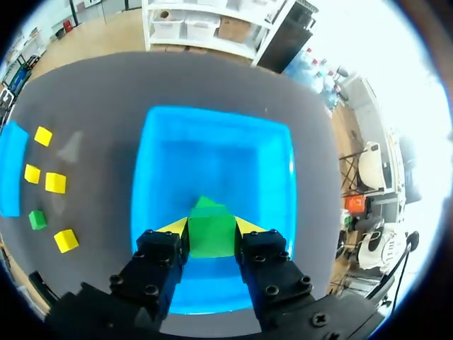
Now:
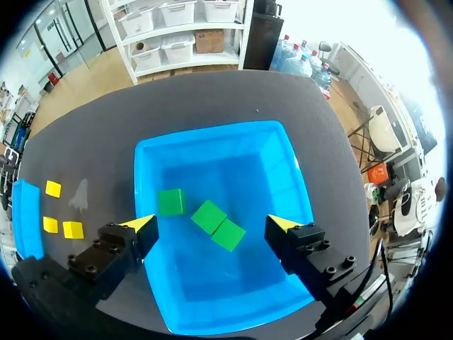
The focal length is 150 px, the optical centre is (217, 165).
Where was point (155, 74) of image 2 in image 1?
[169, 45]
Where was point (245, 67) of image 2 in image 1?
[259, 64]
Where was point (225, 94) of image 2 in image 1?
[239, 85]
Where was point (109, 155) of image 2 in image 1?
[108, 114]
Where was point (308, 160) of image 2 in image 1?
[299, 170]
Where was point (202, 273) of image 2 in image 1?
hidden
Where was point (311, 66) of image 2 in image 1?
[323, 84]
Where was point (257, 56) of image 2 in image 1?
[274, 57]
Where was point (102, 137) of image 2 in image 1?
[105, 94]
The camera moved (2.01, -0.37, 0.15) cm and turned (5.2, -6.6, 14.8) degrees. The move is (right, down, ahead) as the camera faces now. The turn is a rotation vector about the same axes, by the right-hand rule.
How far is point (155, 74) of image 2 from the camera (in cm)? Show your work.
Same point in image 1: (169, 45)
Lens distortion: too large to triangulate
Depth ≈ 120.7 cm
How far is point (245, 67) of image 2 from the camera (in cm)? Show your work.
Same point in image 1: (259, 64)
Lens distortion: too large to triangulate
Depth ≈ 127.4 cm
